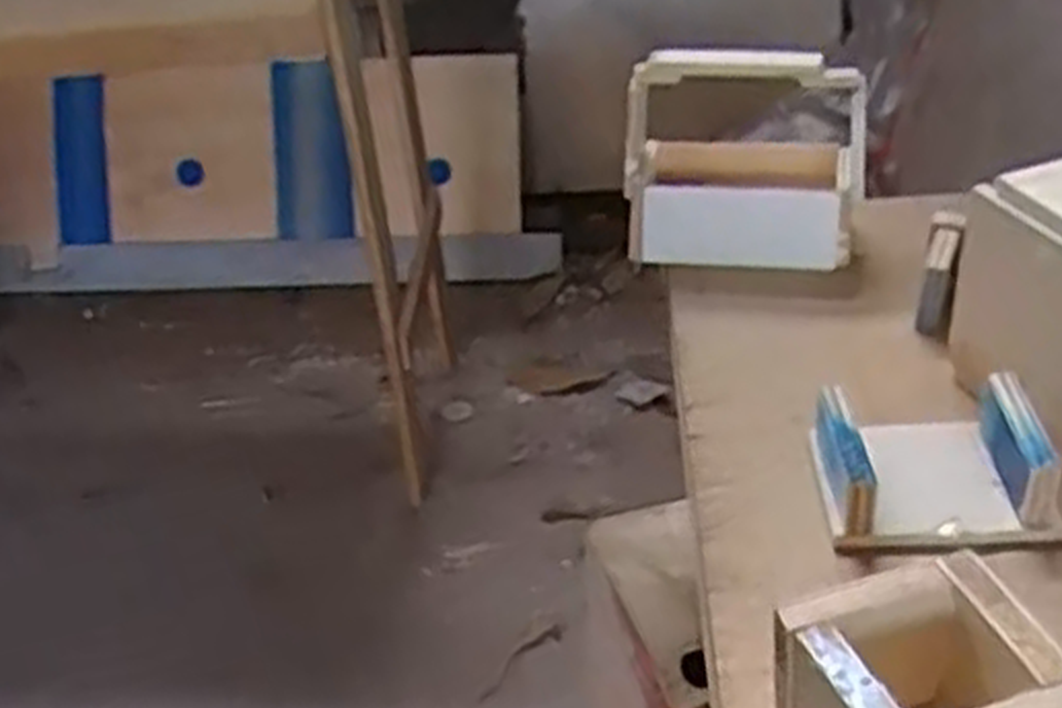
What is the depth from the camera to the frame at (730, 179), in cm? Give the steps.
Edges: (624, 157), (866, 157)
Actual size across the view ≈ 18.0 cm
Size in the image = 866 − 624 = 242 px
Focal length ≈ 1180 px
Distance = focal length × actual size ÷ size in the image = 1180 × 18.0 ÷ 242 = 87.8 cm
